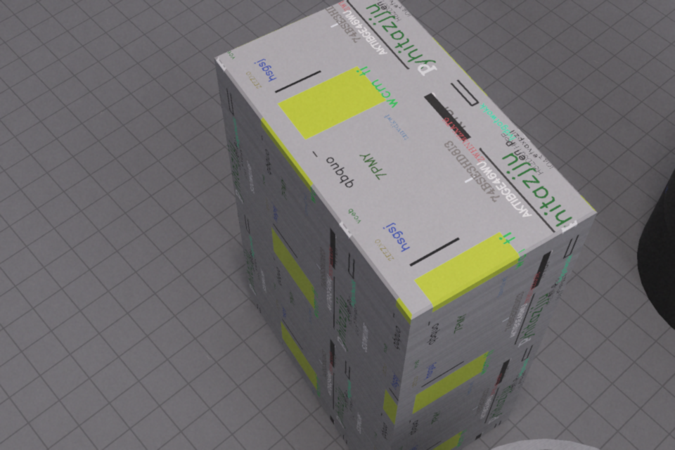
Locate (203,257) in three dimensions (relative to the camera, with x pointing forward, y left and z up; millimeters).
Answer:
(412, 59, -15)

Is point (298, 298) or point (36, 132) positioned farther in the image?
point (36, 132)

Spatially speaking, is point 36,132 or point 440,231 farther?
point 36,132

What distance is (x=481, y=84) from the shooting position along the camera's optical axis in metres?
0.47

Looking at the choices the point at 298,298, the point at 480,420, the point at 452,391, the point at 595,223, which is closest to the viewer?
the point at 452,391

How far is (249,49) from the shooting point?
0.28m

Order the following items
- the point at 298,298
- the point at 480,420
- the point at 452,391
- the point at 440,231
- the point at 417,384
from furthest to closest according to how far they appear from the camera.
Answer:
the point at 480,420
the point at 298,298
the point at 452,391
the point at 417,384
the point at 440,231

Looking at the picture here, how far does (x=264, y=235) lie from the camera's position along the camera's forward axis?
32.3 centimetres

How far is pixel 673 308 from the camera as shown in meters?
0.39

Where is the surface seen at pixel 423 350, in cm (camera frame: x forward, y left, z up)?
(25.1, -2.3, -3.4)

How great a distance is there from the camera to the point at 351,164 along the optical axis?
253 mm

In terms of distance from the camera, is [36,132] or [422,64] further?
[36,132]

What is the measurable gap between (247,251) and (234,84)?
104mm

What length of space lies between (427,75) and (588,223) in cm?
6.4

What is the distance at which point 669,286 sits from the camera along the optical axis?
382 mm

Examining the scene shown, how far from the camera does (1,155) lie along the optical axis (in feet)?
1.45

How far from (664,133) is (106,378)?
285mm

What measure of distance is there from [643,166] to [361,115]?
225 mm

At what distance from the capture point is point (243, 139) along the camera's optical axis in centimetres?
28.9

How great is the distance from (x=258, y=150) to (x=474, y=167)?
0.07 m

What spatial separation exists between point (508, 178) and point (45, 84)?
296 millimetres

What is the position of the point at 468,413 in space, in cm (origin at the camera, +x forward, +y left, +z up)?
(32.9, -4.6, -6.7)

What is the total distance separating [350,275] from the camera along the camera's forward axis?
25.6 centimetres
